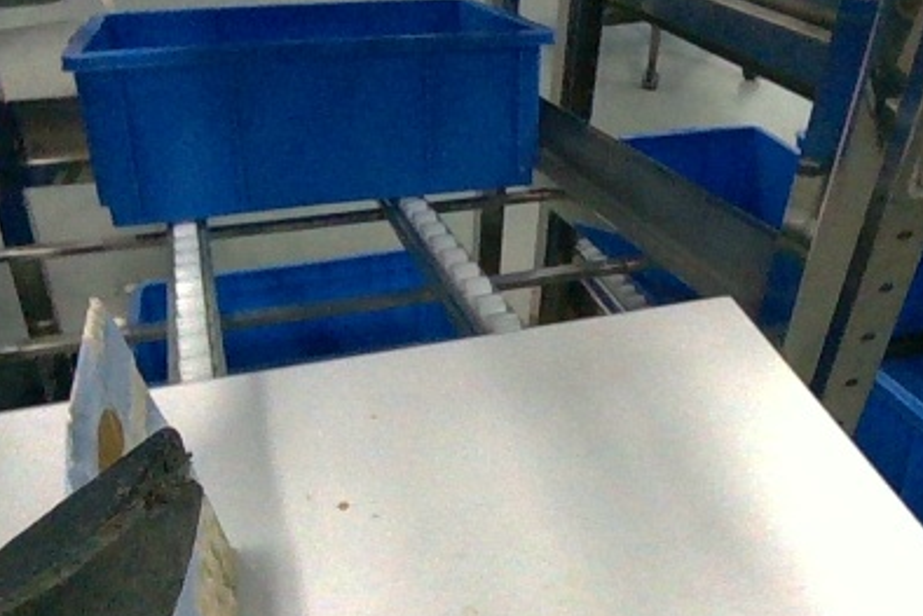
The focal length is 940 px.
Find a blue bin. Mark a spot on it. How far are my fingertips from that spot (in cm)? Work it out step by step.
Where the fingertips would meet: pixel (585, 465), depth ≈ 10.1 cm
Blue bin: pixel (251, 108), depth ≈ 88.9 cm
Ahead = object depth − fingertip depth = 88.9 − 10.1 = 78.8 cm
Right of the fingertips ≈ -24.7 cm
Down from the fingertips ≈ -16.0 cm
Total distance = √(ahead² + right² + down²) = √(78.8² + (-24.7)² + (-16.0)²) = 84.1 cm
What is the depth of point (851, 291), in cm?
72.6
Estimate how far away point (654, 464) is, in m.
0.503
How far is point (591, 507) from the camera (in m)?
0.477
